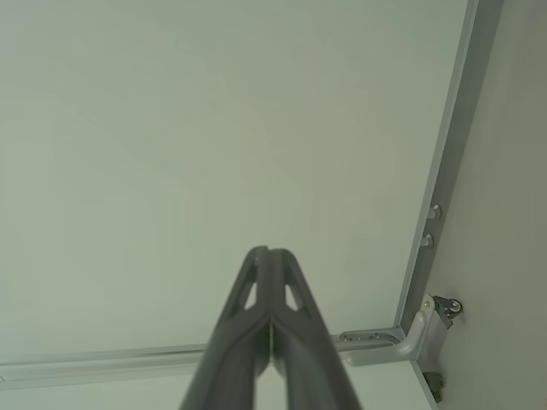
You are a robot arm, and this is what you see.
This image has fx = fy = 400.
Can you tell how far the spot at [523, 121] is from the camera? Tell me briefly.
Approximately 705 mm.
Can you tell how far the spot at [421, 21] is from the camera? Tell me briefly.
Approximately 729 mm.
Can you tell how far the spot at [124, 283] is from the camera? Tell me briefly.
Approximately 954 mm.
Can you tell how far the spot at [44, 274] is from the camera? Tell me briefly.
Approximately 918 mm.
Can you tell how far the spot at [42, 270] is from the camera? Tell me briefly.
Approximately 911 mm.
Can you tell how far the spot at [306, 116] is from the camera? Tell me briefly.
Approximately 796 mm.
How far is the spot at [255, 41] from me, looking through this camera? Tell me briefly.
Its depth is about 720 mm.
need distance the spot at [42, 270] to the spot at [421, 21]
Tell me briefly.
I'd say 972 mm.
